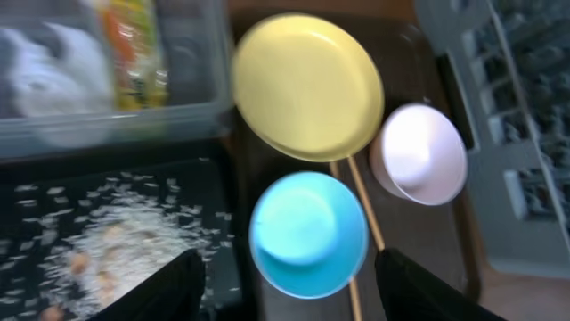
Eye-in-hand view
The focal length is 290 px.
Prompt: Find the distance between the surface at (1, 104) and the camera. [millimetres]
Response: around 264 mm

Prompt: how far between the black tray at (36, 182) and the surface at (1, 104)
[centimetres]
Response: around 7.9 cm

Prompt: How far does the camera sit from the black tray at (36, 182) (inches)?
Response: around 10.3 in

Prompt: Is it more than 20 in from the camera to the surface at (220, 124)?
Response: no

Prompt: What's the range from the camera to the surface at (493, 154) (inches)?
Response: around 14.5 in

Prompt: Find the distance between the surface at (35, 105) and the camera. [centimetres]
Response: around 25.4 cm

